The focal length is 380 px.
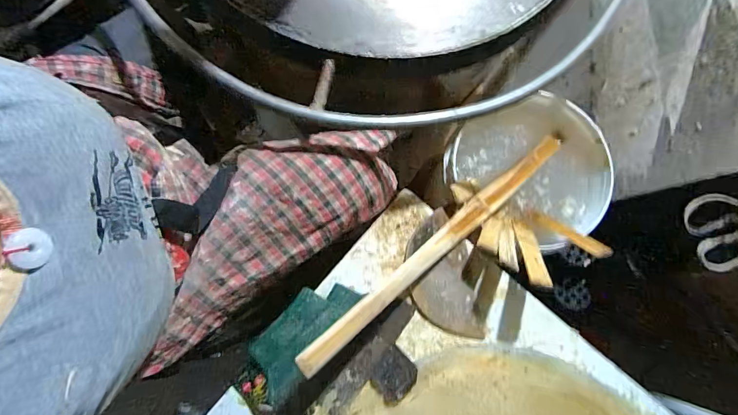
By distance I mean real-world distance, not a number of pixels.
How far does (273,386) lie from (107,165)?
41.3 centimetres

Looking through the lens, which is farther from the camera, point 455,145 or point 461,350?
point 455,145

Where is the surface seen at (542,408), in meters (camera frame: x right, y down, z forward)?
(0.252, 0.292, 0.563)

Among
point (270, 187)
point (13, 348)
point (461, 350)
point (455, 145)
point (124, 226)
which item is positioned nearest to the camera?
point (13, 348)

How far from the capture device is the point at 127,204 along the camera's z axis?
27.7 centimetres

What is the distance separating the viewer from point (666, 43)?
710mm

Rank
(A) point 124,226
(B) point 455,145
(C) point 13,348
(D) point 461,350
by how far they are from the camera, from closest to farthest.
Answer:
(C) point 13,348 < (A) point 124,226 < (D) point 461,350 < (B) point 455,145

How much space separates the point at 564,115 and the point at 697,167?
0.700 feet

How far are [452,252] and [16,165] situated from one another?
52.9 cm

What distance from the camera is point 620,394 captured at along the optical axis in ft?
1.92

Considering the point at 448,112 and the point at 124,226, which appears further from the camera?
the point at 448,112

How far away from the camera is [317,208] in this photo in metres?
0.52

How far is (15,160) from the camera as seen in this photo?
21.9 cm

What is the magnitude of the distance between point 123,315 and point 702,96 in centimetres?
84.9

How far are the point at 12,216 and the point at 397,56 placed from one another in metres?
0.42

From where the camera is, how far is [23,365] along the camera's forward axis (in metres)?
0.21

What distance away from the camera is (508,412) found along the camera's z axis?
0.56 m

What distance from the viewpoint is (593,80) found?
866 millimetres

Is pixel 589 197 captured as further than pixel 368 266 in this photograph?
Yes

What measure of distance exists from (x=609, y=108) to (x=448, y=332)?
602 millimetres

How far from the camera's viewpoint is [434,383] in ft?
1.83

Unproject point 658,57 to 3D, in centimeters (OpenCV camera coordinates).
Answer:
(54.6, -28.4, 72.3)

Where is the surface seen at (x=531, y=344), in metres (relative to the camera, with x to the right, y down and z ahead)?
(0.254, 0.215, 0.605)
